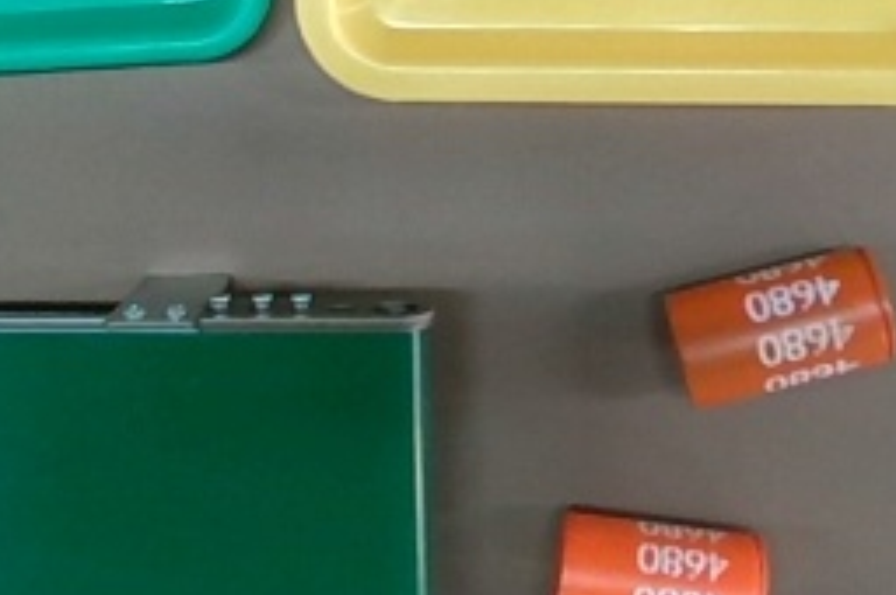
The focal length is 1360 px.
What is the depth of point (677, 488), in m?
0.554
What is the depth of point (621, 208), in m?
0.534
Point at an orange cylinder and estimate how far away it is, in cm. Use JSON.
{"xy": [806, 320], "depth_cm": 50.3}
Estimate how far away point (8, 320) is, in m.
0.484
